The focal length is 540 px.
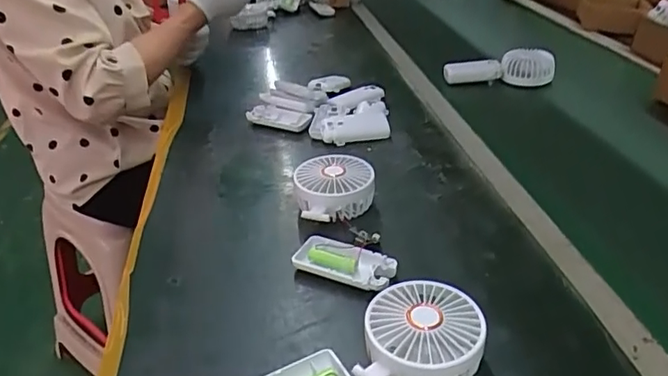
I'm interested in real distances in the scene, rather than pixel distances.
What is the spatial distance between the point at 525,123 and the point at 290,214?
521 millimetres

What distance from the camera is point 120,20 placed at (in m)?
0.848

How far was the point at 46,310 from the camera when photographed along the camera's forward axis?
4.723ft

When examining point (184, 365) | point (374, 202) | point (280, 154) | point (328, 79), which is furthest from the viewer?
point (328, 79)

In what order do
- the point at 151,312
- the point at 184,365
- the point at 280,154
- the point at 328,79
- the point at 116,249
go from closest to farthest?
1. the point at 184,365
2. the point at 151,312
3. the point at 280,154
4. the point at 328,79
5. the point at 116,249

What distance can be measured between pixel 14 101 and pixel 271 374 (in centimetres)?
72.2

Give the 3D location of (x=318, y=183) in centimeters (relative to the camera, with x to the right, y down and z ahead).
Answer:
(-1.7, -0.5, 57.9)

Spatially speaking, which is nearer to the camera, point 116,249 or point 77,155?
point 77,155

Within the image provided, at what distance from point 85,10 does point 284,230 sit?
0.451m

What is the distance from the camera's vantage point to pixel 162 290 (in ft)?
1.679

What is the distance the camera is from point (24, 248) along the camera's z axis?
159.2 centimetres

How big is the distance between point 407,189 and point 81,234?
0.690 meters

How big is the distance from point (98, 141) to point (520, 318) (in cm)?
72.2

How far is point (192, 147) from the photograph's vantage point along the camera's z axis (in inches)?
29.61

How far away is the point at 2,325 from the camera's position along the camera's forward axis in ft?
4.646

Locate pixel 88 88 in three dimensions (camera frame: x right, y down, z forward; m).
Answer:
(-0.338, -0.136, 0.749)

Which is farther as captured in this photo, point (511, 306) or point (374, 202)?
point (374, 202)

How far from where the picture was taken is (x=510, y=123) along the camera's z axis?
950 millimetres

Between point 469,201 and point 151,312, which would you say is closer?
point 151,312

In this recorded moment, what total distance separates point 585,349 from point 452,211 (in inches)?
8.35

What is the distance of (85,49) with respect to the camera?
77.3cm

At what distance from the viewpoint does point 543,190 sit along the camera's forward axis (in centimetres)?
102.8

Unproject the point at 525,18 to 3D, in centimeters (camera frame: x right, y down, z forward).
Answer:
(50.4, -44.5, 142.9)
